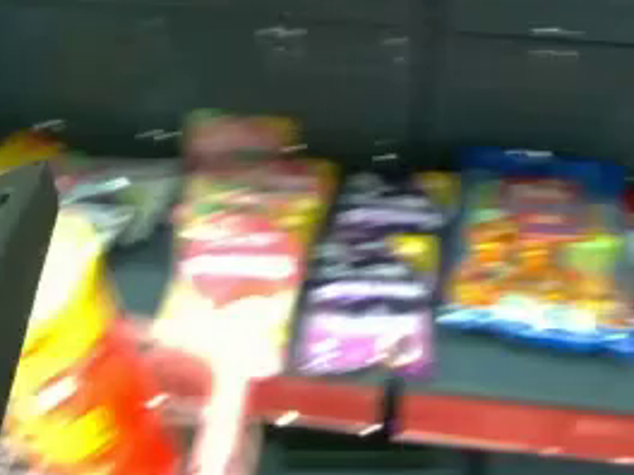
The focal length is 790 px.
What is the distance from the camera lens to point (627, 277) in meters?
0.71

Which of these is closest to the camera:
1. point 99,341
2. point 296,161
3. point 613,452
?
point 99,341

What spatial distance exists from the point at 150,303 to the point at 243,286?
96 millimetres

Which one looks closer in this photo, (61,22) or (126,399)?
(126,399)

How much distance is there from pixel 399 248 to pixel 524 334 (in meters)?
0.15

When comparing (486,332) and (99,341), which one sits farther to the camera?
(486,332)

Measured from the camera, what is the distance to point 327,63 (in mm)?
789

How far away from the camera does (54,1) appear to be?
0.78 meters

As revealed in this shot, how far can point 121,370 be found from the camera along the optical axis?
0.38m

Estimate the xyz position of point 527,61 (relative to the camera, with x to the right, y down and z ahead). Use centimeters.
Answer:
(20.8, -17.3, 75.9)

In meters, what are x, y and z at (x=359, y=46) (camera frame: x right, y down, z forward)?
(0.044, -0.190, 0.772)

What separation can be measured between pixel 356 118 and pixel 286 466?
473mm

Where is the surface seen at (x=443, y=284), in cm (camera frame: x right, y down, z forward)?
(11.8, 4.4, 71.8)

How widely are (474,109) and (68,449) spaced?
22.05 inches

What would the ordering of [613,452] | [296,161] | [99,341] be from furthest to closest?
[296,161] → [613,452] → [99,341]

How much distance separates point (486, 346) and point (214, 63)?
39.7 cm

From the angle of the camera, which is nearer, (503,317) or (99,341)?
(99,341)

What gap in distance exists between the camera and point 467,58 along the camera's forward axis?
2.510 feet

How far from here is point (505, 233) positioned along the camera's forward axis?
28.88 inches

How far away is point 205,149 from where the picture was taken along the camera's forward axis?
87.8 cm

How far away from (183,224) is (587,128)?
42.4 cm

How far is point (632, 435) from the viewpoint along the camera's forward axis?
0.64m

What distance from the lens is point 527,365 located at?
2.179 ft
